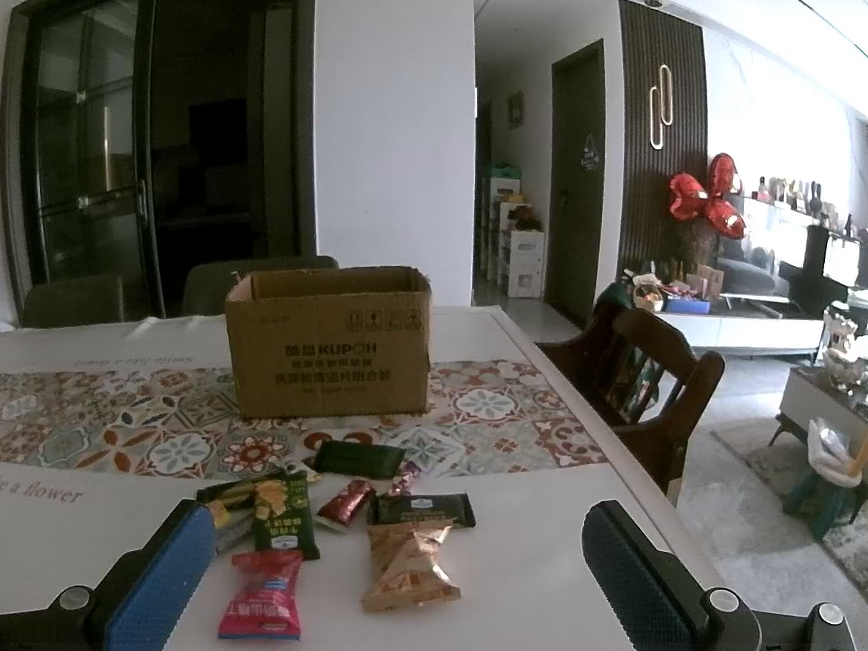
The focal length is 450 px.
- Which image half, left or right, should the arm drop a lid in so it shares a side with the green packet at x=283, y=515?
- left
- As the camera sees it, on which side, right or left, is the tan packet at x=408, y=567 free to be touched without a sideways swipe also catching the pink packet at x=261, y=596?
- right
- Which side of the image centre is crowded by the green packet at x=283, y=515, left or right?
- left
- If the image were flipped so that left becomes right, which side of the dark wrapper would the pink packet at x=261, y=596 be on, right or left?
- right
